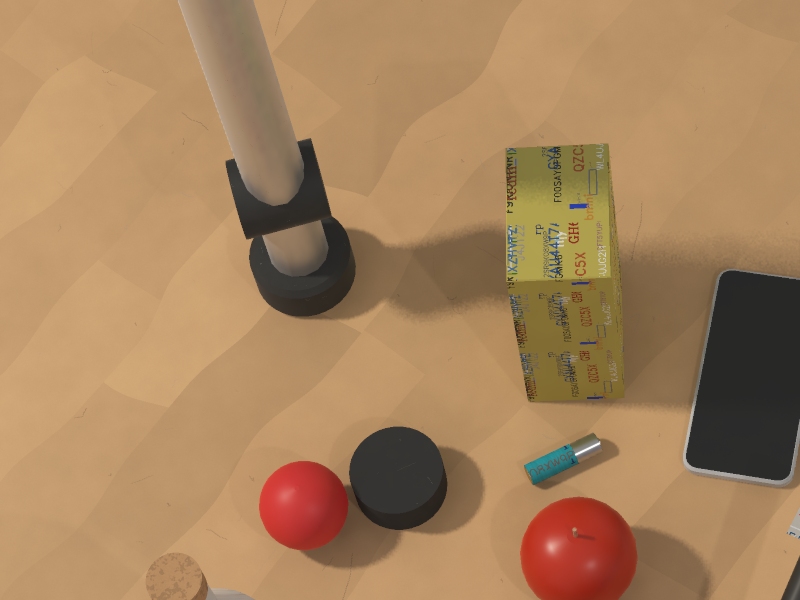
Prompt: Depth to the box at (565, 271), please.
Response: about 1.60 metres

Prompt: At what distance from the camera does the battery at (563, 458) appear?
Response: about 1.72 metres

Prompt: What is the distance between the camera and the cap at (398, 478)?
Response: about 1.71 metres

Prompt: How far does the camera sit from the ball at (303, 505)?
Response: about 1.68 metres

